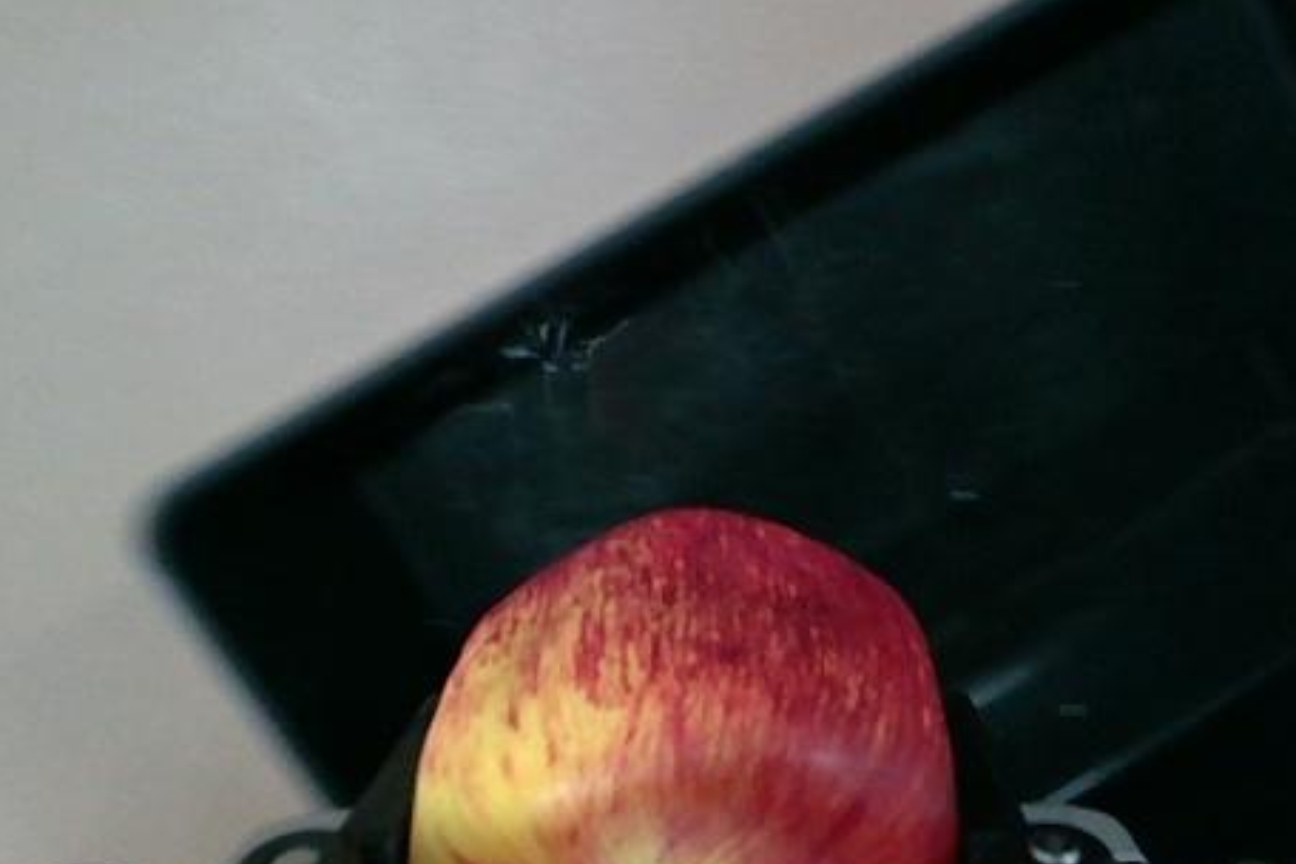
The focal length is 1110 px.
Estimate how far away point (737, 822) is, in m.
0.111
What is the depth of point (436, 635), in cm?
31.5
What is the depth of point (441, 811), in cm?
11.6
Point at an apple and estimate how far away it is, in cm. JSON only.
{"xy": [680, 754], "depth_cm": 11.2}
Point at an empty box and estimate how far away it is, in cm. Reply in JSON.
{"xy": [1132, 342], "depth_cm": 33.8}
